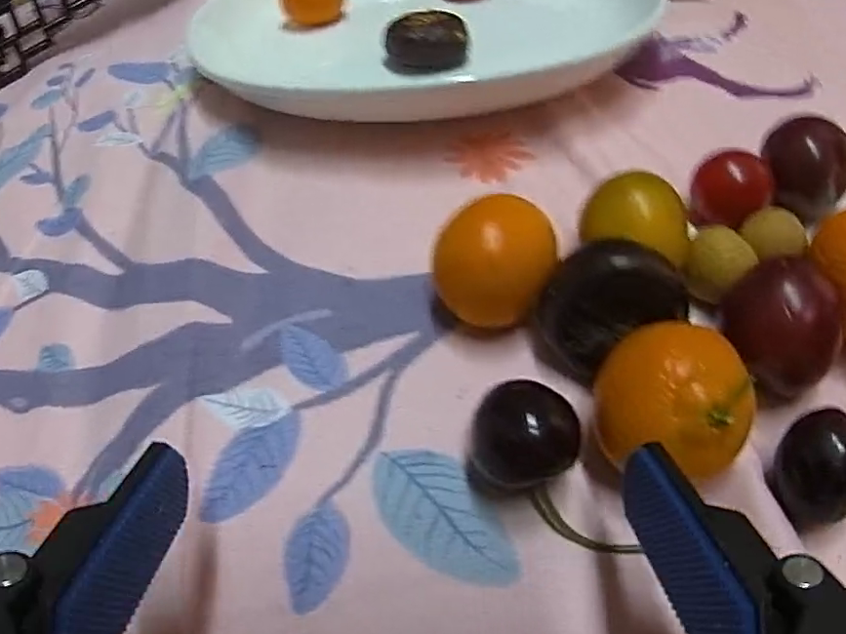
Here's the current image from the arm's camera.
[request] How wide is the dark cherry, so I know how far to open the claw?
[reply] 1.0 inches.
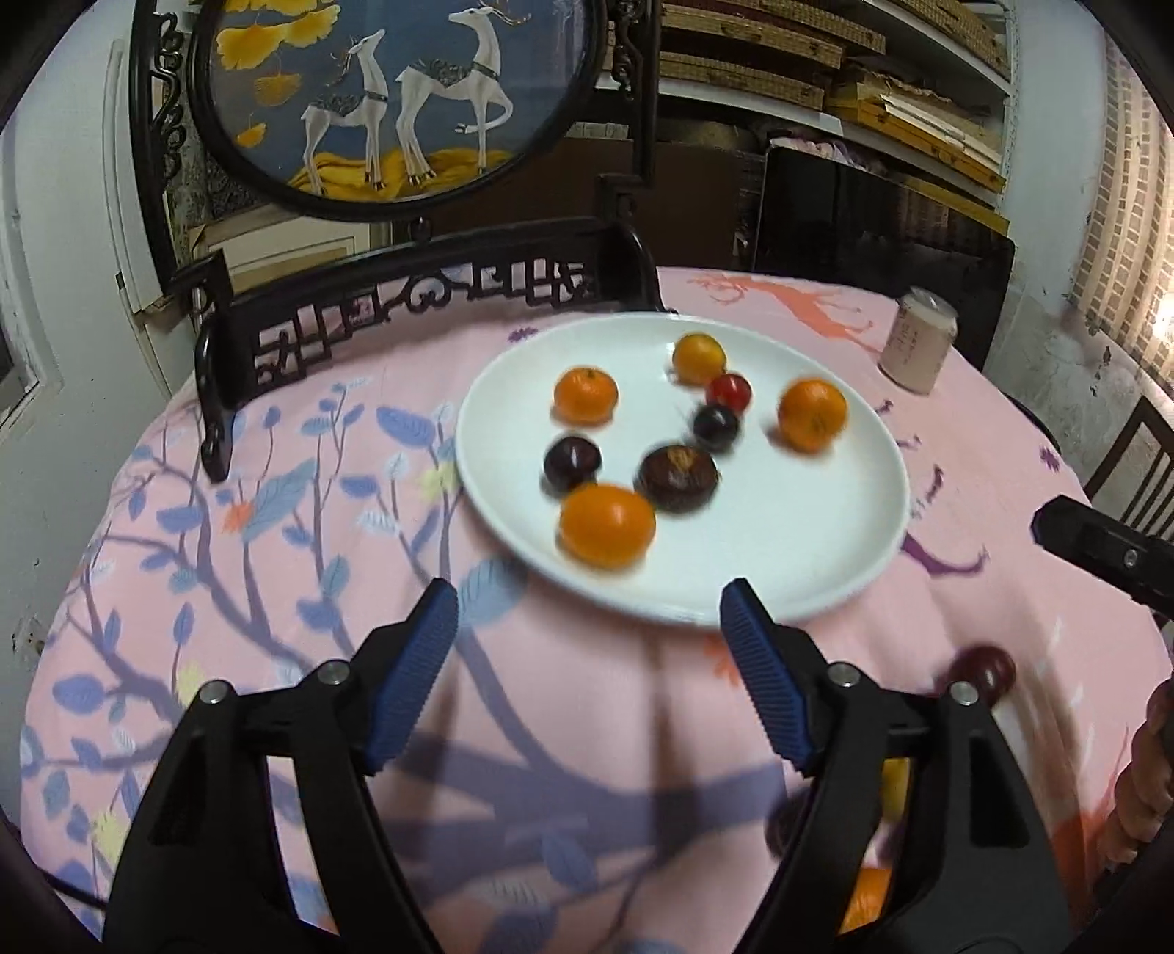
[request] How wide is the brown chestnut, so I know how far to open the claw?
Options: 4.6 inches | 2.3 inches | 3.2 inches | 1.6 inches
[reply] 1.6 inches
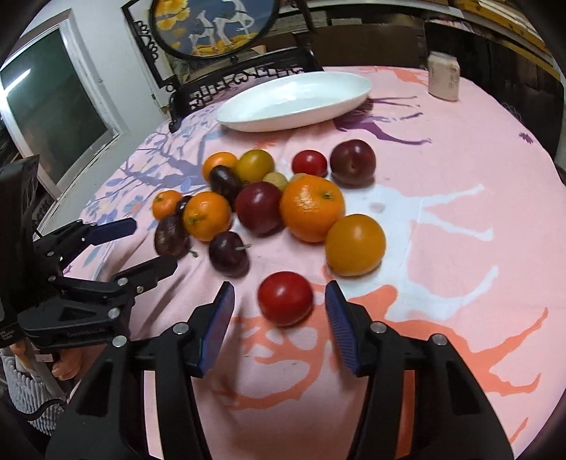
[request] How wide is the red tomato at (x=284, y=298), so I know how far to open the claw?
Options: 0.6 inches | 1.2 inches | 0.3 inches | 0.1 inches
[reply] 1.2 inches
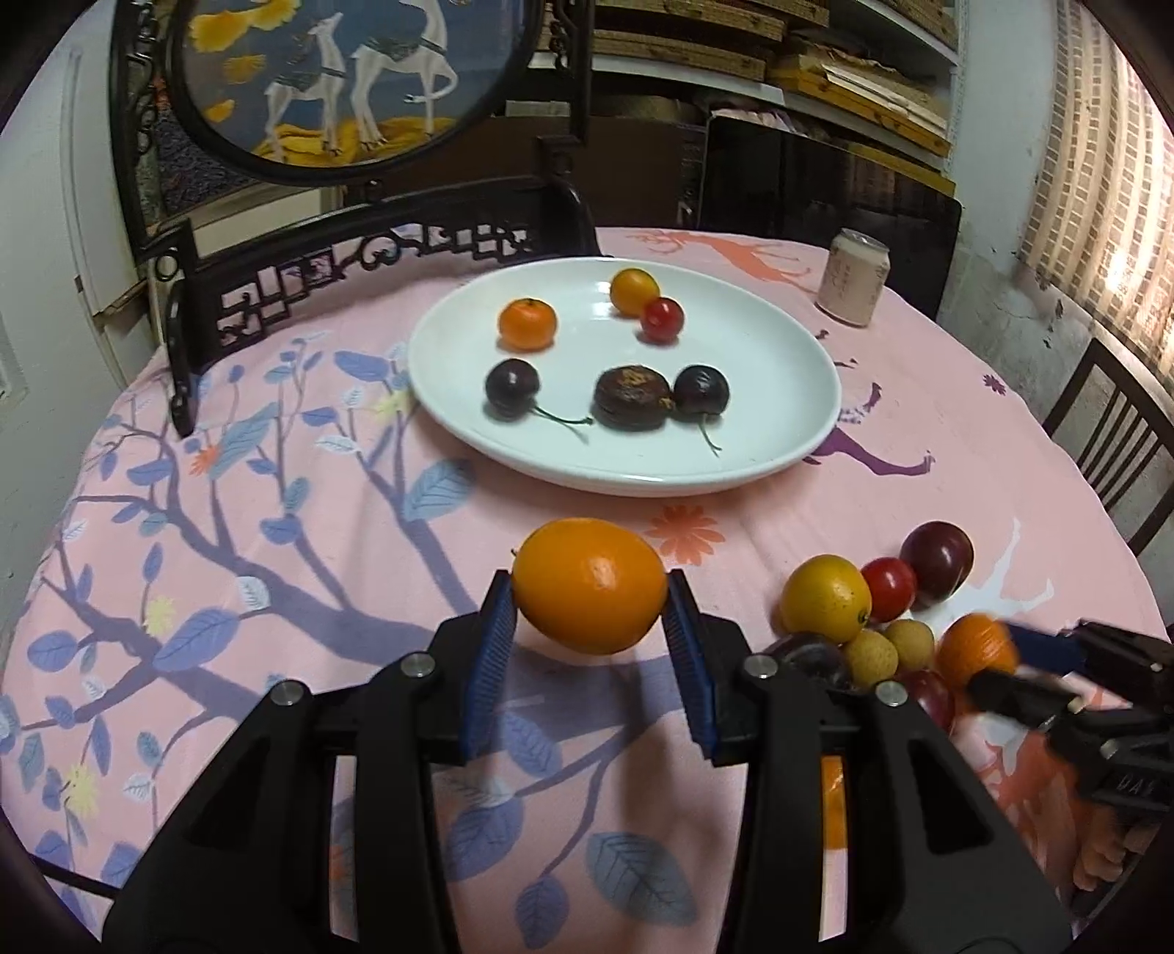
[request] How wide is the smooth orange fruit, so I know how far to open the claw?
Options: 0.9 inches | 1.5 inches
[reply] 1.5 inches
